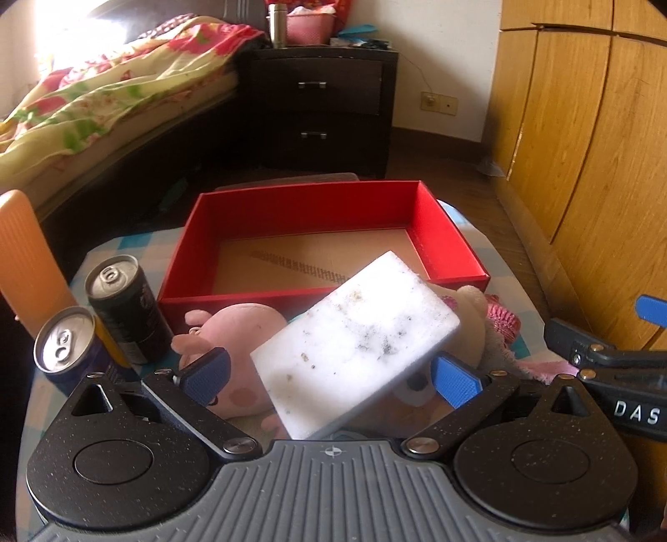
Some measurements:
<question>Which of the point at x=542, y=220 and the white sponge at x=354, y=346 is the camera farther from?</question>
<answer>It would be the point at x=542, y=220.</answer>
<question>Which of the point at x=139, y=73 and the point at x=359, y=245 is the camera farther from?</question>
<answer>It would be the point at x=139, y=73.</answer>
<question>Which of the point at x=283, y=43 and the point at x=470, y=130 is the camera farther from?</question>
<answer>It would be the point at x=470, y=130.</answer>
<question>Which of the point at x=264, y=167 and the point at x=373, y=312 is the camera farther from?</question>
<answer>It would be the point at x=264, y=167.</answer>
<question>How far is the point at x=542, y=220 to the white sponge at x=354, y=346? Roughly is fine.</question>
<answer>33 in</answer>
<question>Estimate the true distance between the point at x=283, y=43 and the point at x=359, y=245. Roughly is fine.</question>
<answer>About 38 in, straight-line.</answer>
